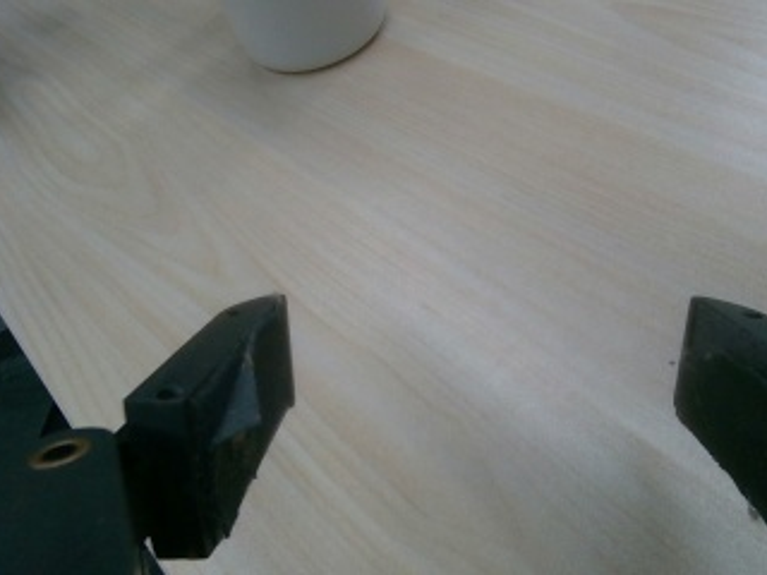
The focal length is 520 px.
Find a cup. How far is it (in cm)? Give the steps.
Position in the image: (305, 29)
Edge pixels: (236, 37), (375, 37)
Apparent size = 375 - 236 = 139 px
Actual size ≈ 6.5 cm
Distance = focal length * actual size / apparent size = 520 * 6.5 / 139 = 24.3 cm
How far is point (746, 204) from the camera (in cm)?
15.7
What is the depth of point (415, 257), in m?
0.168
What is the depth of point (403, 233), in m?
0.175
